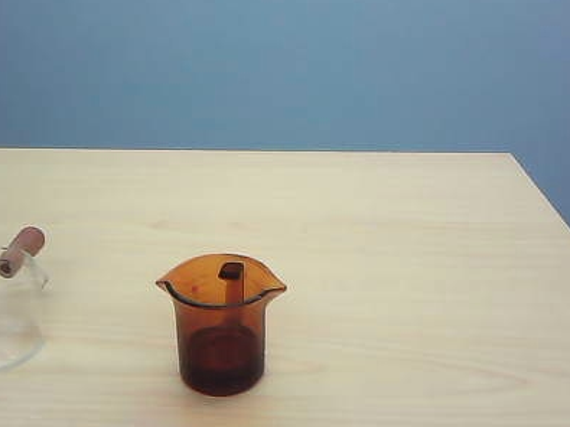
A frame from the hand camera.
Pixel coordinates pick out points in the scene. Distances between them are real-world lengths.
| the spot at pixel (71,90) distance from the spot at pixel (546,59) | 1.30 m |
| camera depth of the spot at pixel (158,120) | 1.84 m |
| more remote of the spot at pixel (129,114) and the spot at pixel (28,168) | the spot at pixel (129,114) |
| foreground pick, the spot at pixel (168,426) vs the spot at pixel (273,58) | the spot at pixel (168,426) |
| the spot at pixel (273,58) → the spot at pixel (158,120) length | 0.37 m |
| 3D distance between the spot at pixel (129,114) and the spot at pixel (28,168) | 1.18 m |
| distance from camera to the spot at pixel (71,90) | 1.80 m |
| the spot at pixel (546,59) range from camera | 1.83 m |
